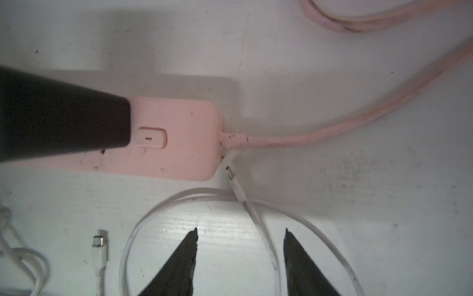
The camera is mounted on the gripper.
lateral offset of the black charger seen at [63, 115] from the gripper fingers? Left: 2.5in.
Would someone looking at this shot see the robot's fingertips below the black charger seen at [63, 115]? Yes.
